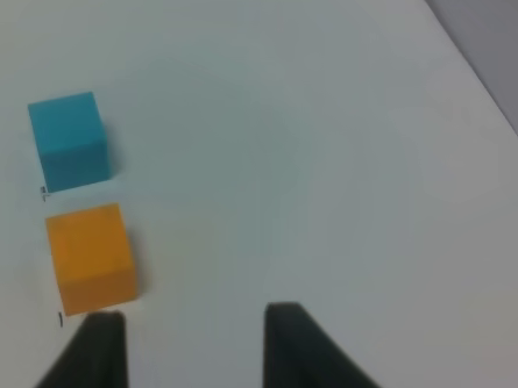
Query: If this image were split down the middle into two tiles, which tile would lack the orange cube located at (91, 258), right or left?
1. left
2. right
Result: 2. right
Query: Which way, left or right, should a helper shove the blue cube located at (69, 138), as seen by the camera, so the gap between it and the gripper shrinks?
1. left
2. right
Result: 2. right
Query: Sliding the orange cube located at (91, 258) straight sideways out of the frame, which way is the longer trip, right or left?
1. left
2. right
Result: 2. right
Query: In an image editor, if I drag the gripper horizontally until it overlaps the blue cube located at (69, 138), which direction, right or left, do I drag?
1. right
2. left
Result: 2. left
